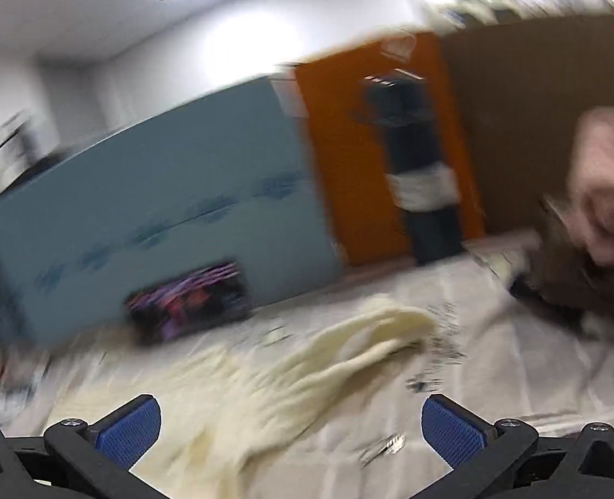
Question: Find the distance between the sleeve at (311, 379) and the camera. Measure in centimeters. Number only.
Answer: 26.5

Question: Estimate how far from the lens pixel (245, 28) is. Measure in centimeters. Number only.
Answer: 359.0

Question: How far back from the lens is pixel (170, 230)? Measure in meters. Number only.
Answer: 0.487

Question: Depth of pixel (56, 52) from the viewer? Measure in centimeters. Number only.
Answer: 295.9

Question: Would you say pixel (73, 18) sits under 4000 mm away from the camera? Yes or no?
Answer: Yes

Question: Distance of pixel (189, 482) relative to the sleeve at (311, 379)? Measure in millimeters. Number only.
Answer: 106

